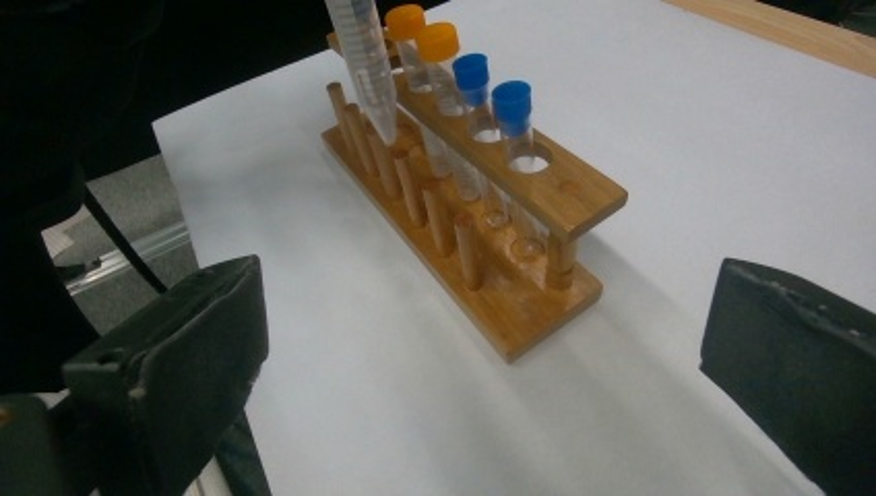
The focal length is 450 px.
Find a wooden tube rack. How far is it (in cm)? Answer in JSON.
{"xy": [519, 294], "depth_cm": 24.8}
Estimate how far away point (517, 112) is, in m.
0.187
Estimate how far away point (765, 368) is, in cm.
7.0
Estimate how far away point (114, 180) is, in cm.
147.6
